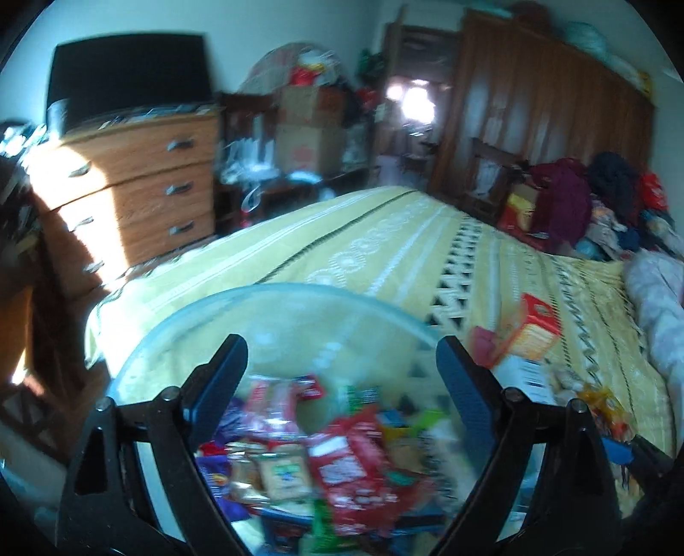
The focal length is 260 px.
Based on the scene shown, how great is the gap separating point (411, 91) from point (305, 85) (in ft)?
4.876

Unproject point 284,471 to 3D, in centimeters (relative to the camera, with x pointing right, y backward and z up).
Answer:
(-4.6, -17.9, -17.6)

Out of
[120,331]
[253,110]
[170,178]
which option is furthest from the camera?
[253,110]

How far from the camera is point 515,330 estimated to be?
1.101 ft

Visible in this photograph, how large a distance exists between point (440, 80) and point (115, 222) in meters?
2.815

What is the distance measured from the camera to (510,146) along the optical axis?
152.8 cm

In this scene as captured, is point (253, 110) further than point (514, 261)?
Yes

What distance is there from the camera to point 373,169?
2.128 m

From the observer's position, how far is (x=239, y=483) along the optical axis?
16.3 centimetres

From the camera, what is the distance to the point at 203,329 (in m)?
0.337

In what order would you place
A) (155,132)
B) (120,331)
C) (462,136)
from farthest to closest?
(462,136) → (155,132) → (120,331)

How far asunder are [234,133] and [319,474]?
1.610m

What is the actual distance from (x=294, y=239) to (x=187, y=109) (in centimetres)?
75.7

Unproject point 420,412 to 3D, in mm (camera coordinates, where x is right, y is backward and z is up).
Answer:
(111, -302, -189)

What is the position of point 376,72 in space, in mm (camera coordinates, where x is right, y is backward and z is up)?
(383, -2009, 1957)

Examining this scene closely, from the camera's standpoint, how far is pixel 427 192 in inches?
78.90

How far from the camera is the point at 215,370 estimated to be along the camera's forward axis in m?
0.083

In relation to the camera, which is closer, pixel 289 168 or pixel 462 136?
pixel 289 168

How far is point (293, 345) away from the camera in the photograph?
1.213 feet

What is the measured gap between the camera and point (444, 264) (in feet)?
2.295

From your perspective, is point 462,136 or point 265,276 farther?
point 462,136

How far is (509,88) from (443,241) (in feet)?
5.543

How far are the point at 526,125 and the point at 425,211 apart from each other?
1.408m
